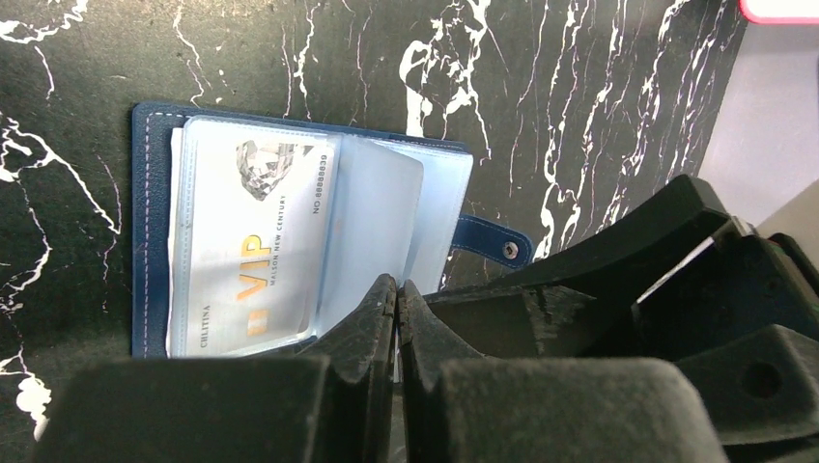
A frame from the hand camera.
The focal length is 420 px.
If the gripper needs to retreat from the wallet, does it go right or left from the camera's viewpoint?
1: left
2: right
Answer:
2: right
Of right or left, which half of the picture contains the white credit card at (254, 202)?
1: left
2: right
Answer:
1: left
